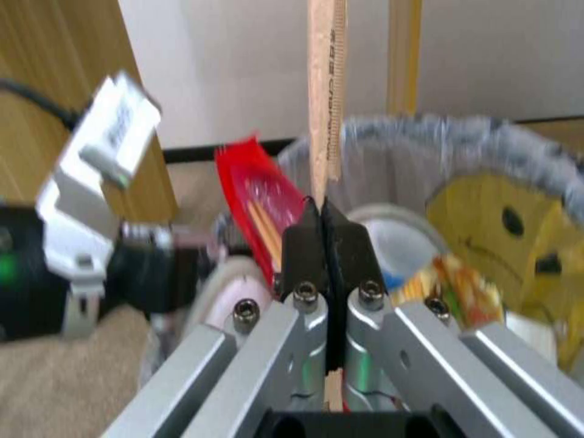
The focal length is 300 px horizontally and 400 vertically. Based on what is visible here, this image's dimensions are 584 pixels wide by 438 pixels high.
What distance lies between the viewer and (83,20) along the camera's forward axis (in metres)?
0.604

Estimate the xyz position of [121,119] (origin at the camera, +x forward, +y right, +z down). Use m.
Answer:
(0.139, -0.081, -0.035)

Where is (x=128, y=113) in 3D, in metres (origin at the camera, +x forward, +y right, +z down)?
(0.141, -0.079, -0.037)

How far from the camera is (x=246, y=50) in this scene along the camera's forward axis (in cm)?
96.8

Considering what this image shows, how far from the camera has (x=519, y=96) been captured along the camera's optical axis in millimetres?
872

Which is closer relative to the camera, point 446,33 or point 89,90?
point 89,90

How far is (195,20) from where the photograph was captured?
3.142 ft

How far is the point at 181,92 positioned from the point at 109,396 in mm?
805

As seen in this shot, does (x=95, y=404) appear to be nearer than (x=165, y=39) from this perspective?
Yes

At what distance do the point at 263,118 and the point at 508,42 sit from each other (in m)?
0.761

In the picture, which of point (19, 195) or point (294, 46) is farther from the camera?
point (294, 46)

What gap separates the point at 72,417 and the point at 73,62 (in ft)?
1.646

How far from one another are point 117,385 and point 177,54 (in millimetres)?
816

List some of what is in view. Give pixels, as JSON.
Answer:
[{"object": "long wooden stick", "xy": [326, 91]}]

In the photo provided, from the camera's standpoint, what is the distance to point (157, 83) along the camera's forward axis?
1.074 m

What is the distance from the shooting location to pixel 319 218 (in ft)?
0.431

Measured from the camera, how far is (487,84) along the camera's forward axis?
2.864 ft

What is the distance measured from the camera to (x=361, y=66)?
92.5 centimetres
